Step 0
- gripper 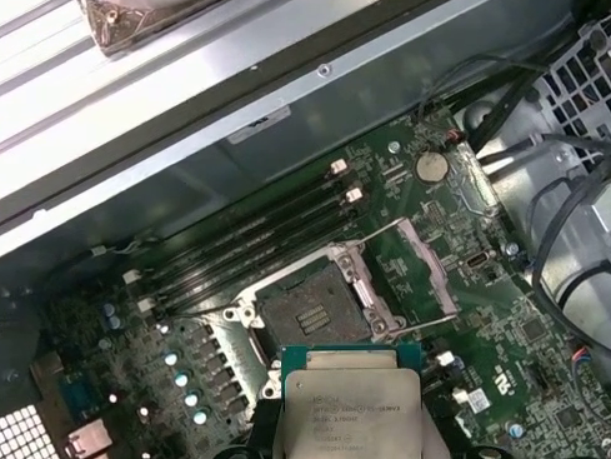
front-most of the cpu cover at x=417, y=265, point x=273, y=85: point x=273, y=85
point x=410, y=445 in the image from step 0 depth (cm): 14.7
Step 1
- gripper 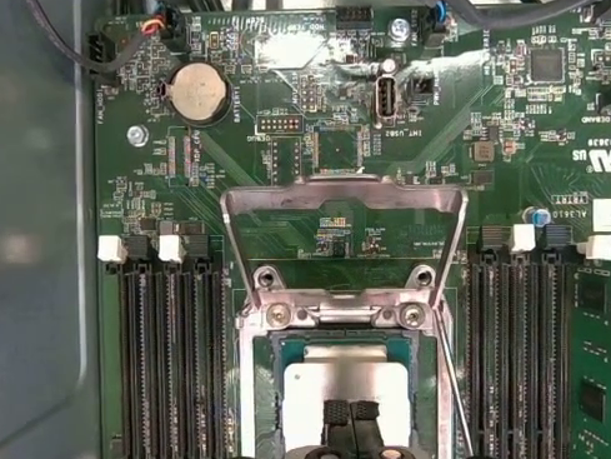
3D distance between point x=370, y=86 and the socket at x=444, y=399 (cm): 11.3
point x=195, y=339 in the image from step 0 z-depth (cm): 31.7
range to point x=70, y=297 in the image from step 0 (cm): 33.0
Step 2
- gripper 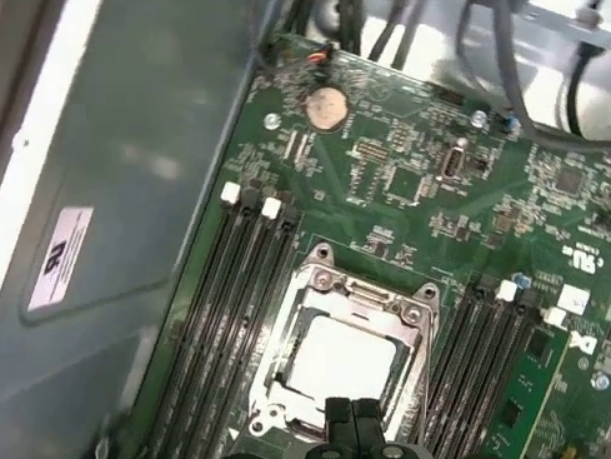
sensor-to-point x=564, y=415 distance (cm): 23.6
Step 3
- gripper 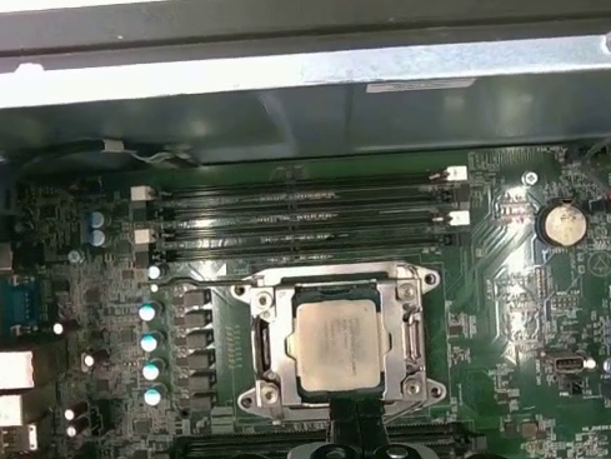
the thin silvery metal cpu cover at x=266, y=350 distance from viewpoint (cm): 24.2
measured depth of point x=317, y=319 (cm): 23.7
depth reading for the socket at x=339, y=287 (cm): 24.0
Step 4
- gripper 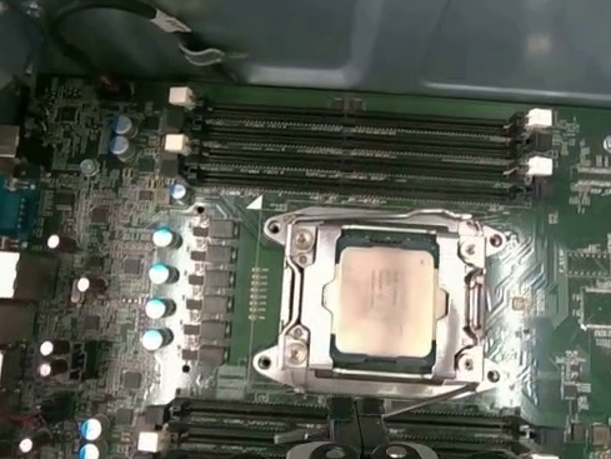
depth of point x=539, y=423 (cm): 19.7
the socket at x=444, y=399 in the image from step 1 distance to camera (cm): 17.3
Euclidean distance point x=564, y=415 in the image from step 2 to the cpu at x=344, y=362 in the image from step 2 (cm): 11.1
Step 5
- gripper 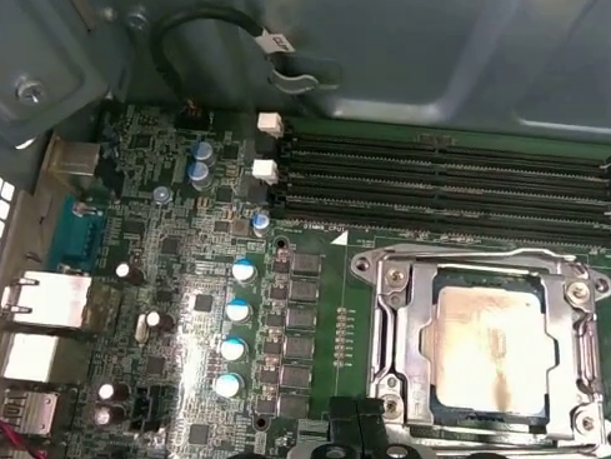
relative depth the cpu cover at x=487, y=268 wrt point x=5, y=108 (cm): 4.7
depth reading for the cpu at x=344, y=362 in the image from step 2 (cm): 23.7
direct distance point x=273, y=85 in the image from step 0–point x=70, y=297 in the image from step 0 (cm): 22.9
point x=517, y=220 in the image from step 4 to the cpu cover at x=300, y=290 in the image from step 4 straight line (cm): 9.7
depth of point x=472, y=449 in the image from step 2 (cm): 23.6
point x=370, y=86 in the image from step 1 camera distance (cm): 17.5
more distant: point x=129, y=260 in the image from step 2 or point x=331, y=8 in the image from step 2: point x=331, y=8 in the image from step 2
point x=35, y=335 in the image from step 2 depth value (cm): 14.5
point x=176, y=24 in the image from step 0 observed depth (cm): 36.2
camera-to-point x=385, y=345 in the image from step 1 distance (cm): 17.0
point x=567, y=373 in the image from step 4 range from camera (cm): 20.0
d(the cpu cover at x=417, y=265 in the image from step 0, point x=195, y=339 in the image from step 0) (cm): 15.0
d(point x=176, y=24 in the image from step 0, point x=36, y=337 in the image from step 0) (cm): 23.1
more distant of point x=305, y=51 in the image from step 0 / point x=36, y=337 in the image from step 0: point x=36, y=337 in the image from step 0
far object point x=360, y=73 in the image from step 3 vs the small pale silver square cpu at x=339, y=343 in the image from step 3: small pale silver square cpu at x=339, y=343 in the image from step 3
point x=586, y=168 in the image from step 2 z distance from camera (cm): 23.3
